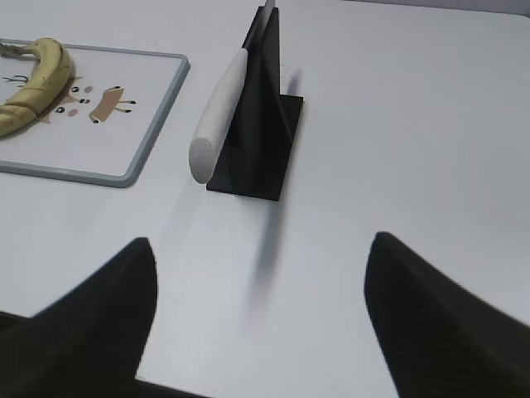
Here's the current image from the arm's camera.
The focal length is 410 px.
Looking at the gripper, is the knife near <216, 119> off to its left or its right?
For alignment with the knife near <216, 119>, the direction of travel is left.
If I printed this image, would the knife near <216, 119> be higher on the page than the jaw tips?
Yes.
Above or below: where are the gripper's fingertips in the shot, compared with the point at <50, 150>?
The gripper's fingertips appear below the point at <50, 150> in the shot.
